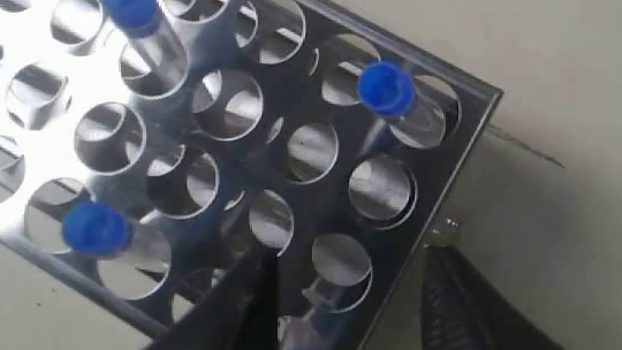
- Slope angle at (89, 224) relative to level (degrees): 13
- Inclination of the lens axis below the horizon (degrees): 81
